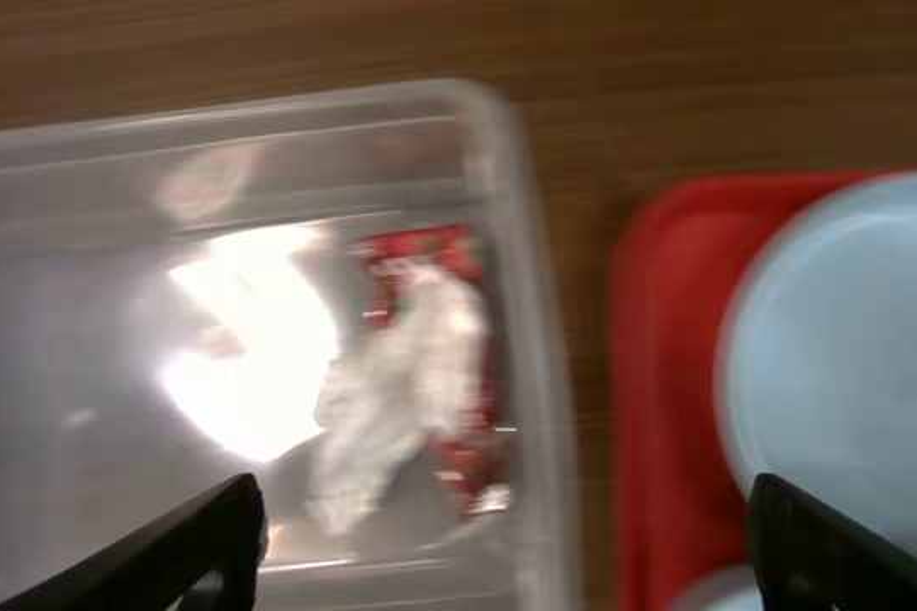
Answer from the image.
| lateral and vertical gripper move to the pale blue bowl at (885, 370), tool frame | Right: 0.171 meters, then down: 0.063 meters |
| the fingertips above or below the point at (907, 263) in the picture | Below |
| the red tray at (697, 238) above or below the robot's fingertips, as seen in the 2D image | Above |
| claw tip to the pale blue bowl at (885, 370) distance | 0.230 meters |
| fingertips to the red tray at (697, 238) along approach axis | 0.173 meters |
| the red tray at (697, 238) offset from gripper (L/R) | Right: 0.087 meters |
